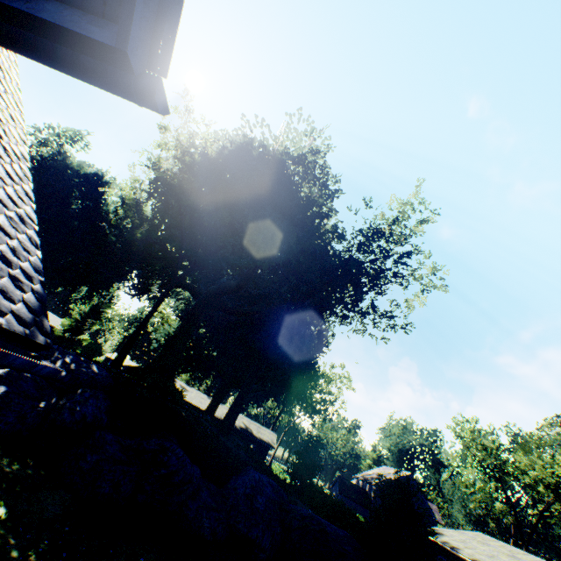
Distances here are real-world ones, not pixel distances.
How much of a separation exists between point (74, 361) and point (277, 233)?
17.8 m

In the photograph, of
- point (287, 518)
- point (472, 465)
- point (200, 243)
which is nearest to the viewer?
point (287, 518)

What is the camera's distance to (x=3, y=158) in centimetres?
292

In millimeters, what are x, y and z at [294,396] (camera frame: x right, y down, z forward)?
(2118, 18102, 43719)

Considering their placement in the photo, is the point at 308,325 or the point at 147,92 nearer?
the point at 147,92

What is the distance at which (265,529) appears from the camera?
36.9 ft

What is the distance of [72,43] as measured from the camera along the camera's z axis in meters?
2.08

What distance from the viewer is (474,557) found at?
19.6 meters

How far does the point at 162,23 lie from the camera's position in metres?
2.01

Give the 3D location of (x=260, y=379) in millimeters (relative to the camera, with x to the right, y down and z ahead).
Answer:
(-2905, 14524, 41312)

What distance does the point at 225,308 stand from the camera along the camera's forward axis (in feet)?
104

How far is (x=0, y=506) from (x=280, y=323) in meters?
15.3

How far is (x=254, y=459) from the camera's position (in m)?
15.6

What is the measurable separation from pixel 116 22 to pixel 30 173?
7.79ft

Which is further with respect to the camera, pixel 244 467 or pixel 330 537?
pixel 244 467

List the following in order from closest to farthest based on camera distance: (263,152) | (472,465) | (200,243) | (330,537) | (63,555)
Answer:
1. (63,555)
2. (330,537)
3. (263,152)
4. (200,243)
5. (472,465)

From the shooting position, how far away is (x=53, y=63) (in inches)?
90.8

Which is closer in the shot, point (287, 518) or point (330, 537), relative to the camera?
point (330, 537)

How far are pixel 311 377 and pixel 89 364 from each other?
35762 millimetres

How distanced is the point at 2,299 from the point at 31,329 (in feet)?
1.15

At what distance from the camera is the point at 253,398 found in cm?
4588

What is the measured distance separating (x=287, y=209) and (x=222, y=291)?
12.3 metres

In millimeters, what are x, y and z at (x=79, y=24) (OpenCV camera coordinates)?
(-1453, -1845, 2025)
